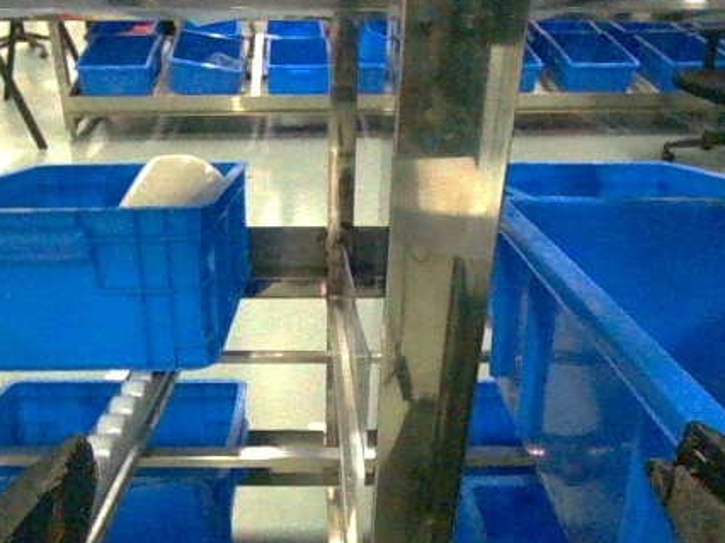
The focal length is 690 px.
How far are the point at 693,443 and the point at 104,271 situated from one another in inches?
23.34

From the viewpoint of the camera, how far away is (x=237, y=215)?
908 mm

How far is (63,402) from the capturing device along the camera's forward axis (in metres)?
1.150

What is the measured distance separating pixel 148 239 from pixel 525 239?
0.327 meters

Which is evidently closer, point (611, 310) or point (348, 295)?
point (611, 310)

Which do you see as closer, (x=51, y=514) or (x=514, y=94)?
(x=51, y=514)

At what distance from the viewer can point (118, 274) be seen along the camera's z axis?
62.0 centimetres

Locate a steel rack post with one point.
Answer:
[446,220]

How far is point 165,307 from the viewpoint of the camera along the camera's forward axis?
635 mm

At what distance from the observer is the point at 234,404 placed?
1.154 metres

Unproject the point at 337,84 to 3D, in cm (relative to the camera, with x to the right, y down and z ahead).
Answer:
(-3.3, -25.1, 93.7)

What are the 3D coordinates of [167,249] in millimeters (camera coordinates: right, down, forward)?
(-176, -20, 620)

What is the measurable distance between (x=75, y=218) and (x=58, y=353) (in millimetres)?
132

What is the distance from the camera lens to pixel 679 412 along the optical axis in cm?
26.2

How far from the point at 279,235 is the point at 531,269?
620 millimetres

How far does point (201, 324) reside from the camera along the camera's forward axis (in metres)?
0.646

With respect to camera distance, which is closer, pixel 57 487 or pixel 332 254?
pixel 57 487

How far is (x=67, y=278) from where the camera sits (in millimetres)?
617
